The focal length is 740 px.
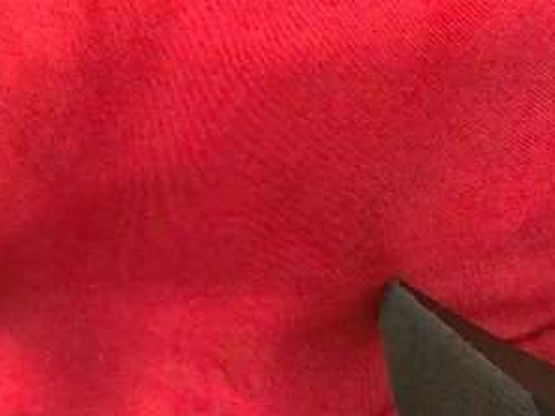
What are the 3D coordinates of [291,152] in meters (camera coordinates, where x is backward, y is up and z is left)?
(-0.134, 0.010, -0.002)

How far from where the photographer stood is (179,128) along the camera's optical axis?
0.435 feet

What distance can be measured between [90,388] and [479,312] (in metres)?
0.080

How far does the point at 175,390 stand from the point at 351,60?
0.075 m

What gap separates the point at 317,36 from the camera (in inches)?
5.00

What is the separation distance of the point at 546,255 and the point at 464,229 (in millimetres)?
16

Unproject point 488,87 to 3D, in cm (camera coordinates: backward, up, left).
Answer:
(-13.1, 2.1, -3.6)

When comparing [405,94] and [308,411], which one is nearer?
[405,94]

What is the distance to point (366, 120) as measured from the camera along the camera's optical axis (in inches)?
5.20

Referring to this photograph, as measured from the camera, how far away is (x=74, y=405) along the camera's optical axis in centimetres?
15.3

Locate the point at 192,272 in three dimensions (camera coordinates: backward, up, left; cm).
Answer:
(-14.4, -1.3, 1.7)

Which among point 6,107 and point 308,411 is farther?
point 308,411

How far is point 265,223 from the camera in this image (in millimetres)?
139

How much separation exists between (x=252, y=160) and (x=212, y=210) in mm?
12

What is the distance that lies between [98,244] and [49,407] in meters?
0.039

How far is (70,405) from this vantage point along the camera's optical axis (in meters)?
0.153

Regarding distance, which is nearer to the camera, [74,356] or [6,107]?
[6,107]

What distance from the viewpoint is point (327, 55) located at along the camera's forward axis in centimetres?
12.8

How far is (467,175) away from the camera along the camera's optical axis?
135 mm

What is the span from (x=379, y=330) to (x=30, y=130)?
3.09 inches

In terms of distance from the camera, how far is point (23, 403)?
151 mm
